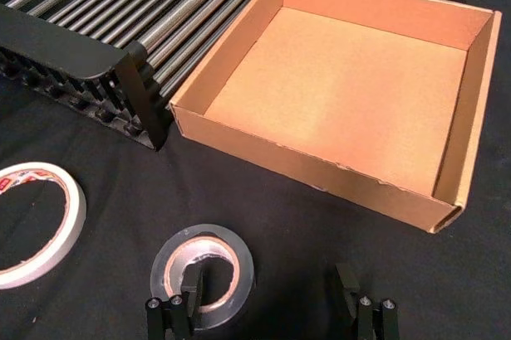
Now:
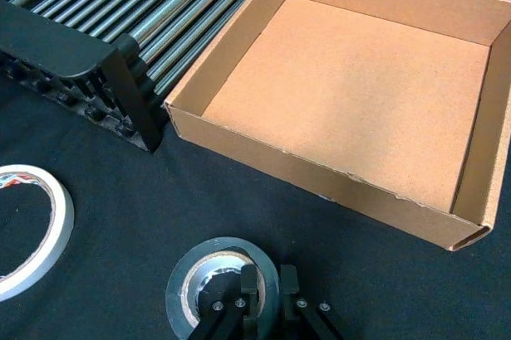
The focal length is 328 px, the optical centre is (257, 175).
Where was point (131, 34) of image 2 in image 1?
[140, 41]
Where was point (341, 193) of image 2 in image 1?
[330, 182]
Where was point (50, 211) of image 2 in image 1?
[65, 204]
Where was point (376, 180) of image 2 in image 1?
[364, 171]
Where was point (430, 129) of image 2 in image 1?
[413, 126]
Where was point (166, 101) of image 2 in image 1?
[171, 102]
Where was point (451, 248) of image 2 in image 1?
[432, 230]
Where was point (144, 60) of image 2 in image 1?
[152, 65]
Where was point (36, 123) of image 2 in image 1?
[50, 126]
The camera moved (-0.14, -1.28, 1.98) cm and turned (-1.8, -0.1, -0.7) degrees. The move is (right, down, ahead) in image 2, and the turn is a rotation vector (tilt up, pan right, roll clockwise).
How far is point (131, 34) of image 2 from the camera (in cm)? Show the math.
In image 1: (140, 41)
Lens distortion: small
With the camera's turn undone = (140, 41) rotated by (1.8, 0.1, 0.7) degrees = (141, 27)
Disparity in x = 141 - 131 = 10 px
Pixels from centre = 141 - 257 = -116 px
Depth = (focal length * move right - pixels from centre * move ahead) / disparity = (328 * (-0.14) - (-116) * 1.98) / 10 = (-45.92 - (-229.68)) / 10 = 183.76 / 10 = 18.4 cm
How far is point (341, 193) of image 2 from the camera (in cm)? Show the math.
In image 1: (330, 182)
Lens distortion: small
With the camera's turn undone = (330, 182) rotated by (1.8, 0.1, 0.7) degrees = (331, 173)
Disparity in y = 173 - 193 = -20 px
Pixels from centre = 173 - 175 = -2 px
Depth = (focal length * move down - pixels from centre * move ahead) / disparity = (328 * (-1.28) - (-2) * 1.98) / (-20) = (-419.84 - (-3.96)) / (-20) = -415.88 / (-20) = 20.8 cm
